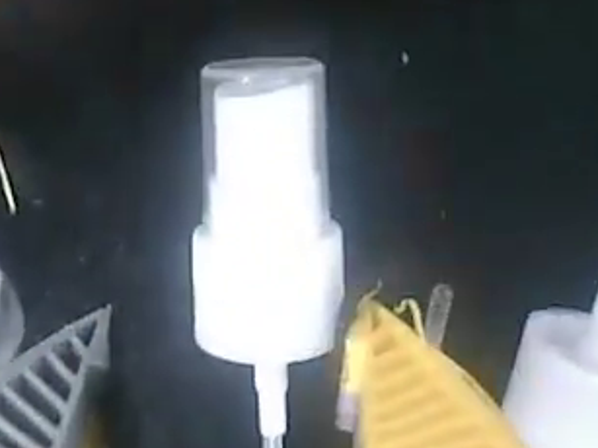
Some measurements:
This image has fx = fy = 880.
Prompt: the depth at point (x=567, y=115)?
[a] 14.5 cm [b] 23.4 cm
Response: [a] 14.5 cm

Prompt: Quick one: depth of point (x=168, y=304)?
[a] 8.9 cm [b] 15.0 cm [c] 25.4 cm
Response: [b] 15.0 cm

Prompt: the depth at point (x=125, y=429)?
[a] 15.6 cm [b] 31.9 cm
Response: [a] 15.6 cm

